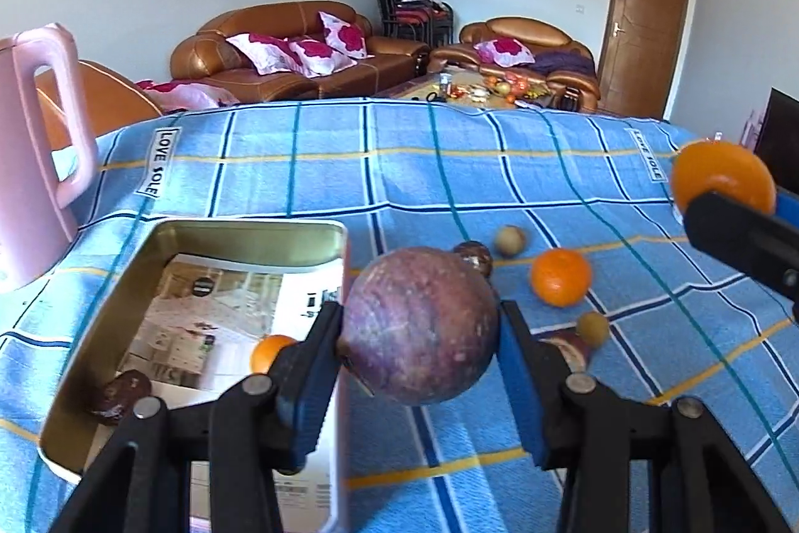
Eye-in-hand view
From where the picture was taken, the printed paper sheet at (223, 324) is about 9 in away.
From where the picture was taken, the round purple-brown fruit at (421, 327) is about 4 in away.
From where the picture was taken, the small tan round fruit at (510, 240) is about 12 in away.
From where the picture was taken, the open tin is about 7 in away.
From where the picture was taken, the blue checked tablecloth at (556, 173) is about 17 in away.
The width of the round purple-brown fruit at (421, 327) is 2 in.
